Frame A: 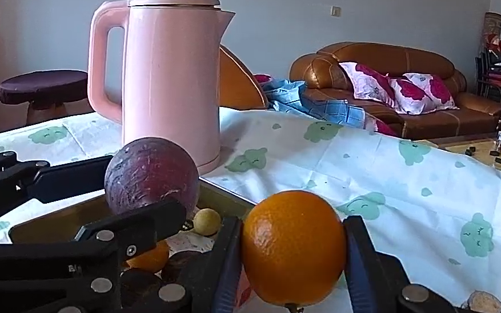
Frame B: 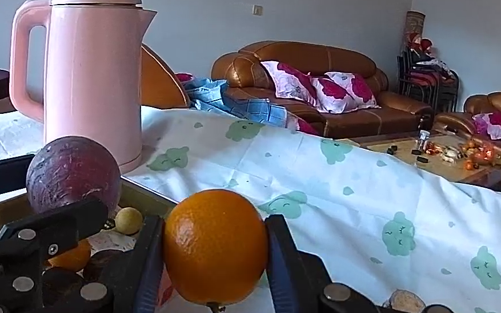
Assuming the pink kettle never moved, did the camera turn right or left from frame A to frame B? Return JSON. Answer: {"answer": "right"}
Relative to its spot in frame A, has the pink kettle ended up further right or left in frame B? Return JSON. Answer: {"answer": "left"}
